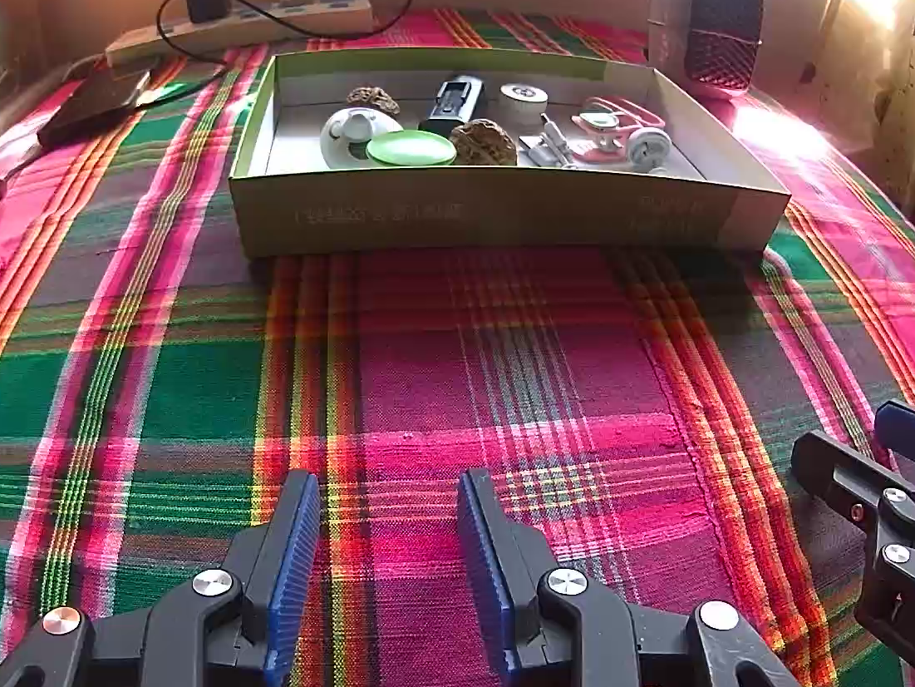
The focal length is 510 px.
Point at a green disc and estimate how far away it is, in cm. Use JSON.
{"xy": [397, 148], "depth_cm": 17.9}
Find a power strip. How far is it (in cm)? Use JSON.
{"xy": [337, 12], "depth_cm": 38.4}
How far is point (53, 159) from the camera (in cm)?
26.3
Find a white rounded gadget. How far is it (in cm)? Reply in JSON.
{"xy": [346, 136], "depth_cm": 20.9}
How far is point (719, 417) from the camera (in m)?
0.142
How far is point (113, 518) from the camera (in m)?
0.123
